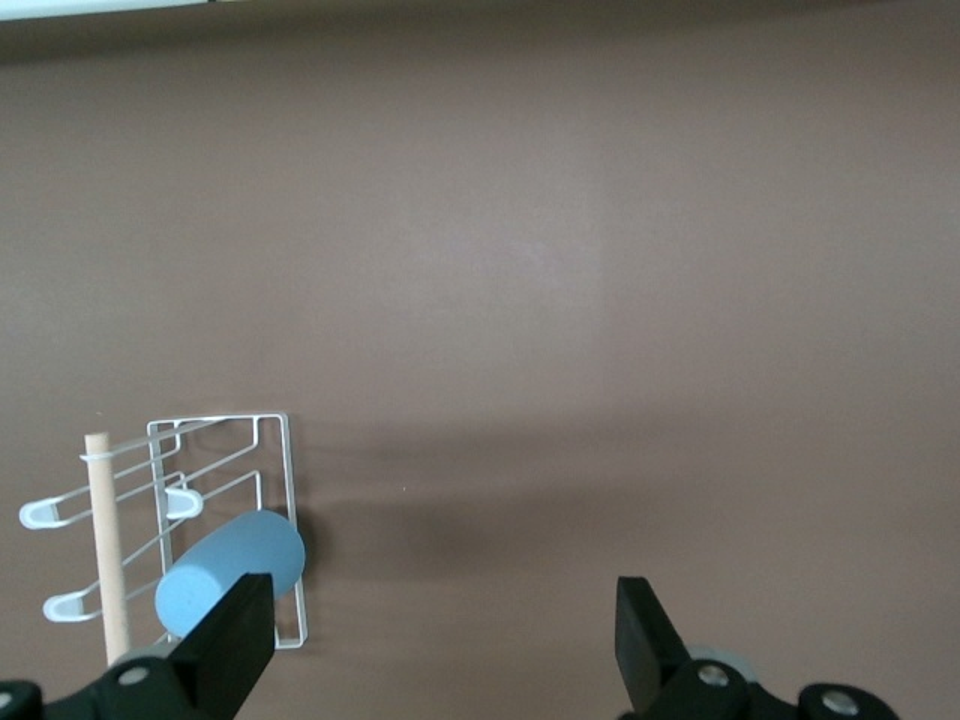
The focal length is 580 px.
How far should the end effector advance along its axis to be level with the rack at 285,473? Reply in plain English.
38.0 cm or so.
how much distance between gripper fingers and the wooden rod at 99,540
Reply in plain English.
33.1 cm in a straight line.
Looking at this frame, should the TCP go left to align with the rack at 285,473?
Yep.
